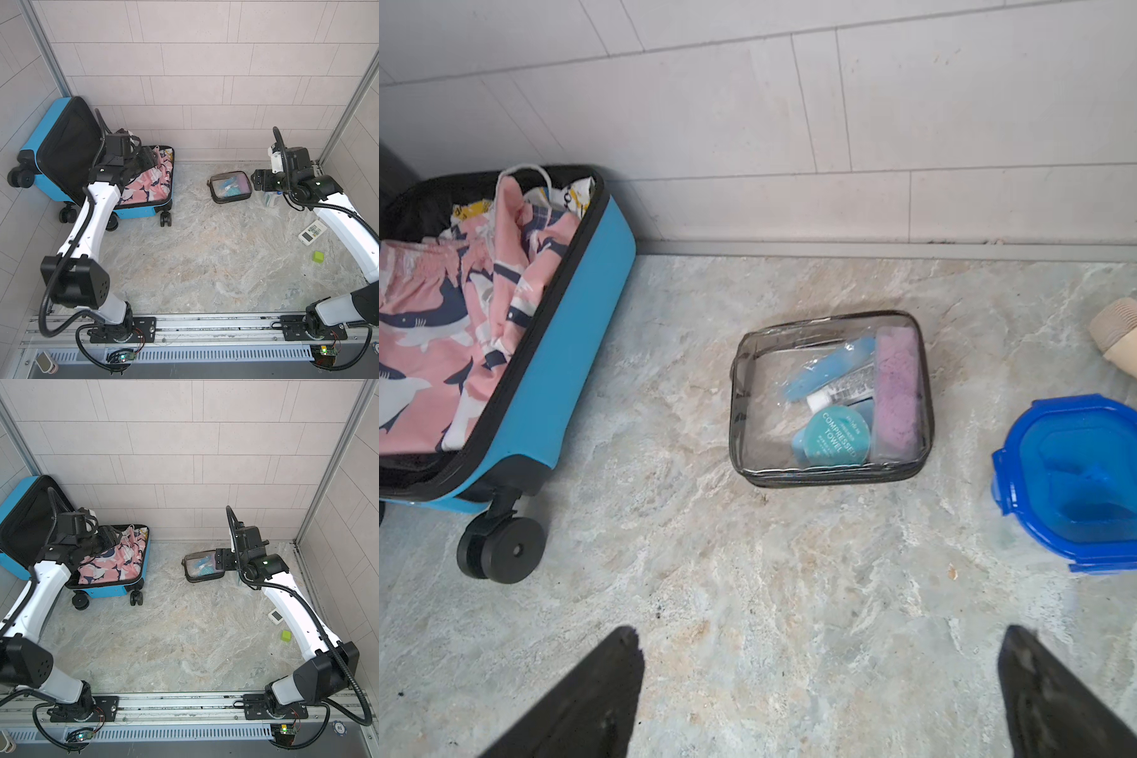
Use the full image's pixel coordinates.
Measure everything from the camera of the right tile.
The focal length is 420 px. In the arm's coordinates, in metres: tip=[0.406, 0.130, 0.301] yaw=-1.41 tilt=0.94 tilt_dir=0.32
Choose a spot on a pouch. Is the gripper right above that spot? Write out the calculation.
Pouch: pixel (829, 399)
Going straight down, the gripper lands at: (880, 636)
Error right in the picture ≈ -0.036 m
Error up in the picture ≈ 0.199 m
Picture right, in the arm's axes = (cos(yaw), sin(yaw)) = (cos(-1.41), sin(-1.41)) = (0.160, -0.987)
Picture up, in the arm's axes = (-sin(yaw), cos(yaw)) = (0.987, 0.160)
Move = error right × picture right + error up × picture up = -0.036 × (0.160, -0.987) + 0.199 × (0.987, 0.160) = (0.191, 0.067) m
Goal = tip + move = (0.406, 0.130) + (0.191, 0.067) = (0.597, 0.197) m
Distance to move = √(0.191² + 0.067²) = 0.202 m
Lined up (within 0.02 m)? 0.202 ≥ 0.02, so no
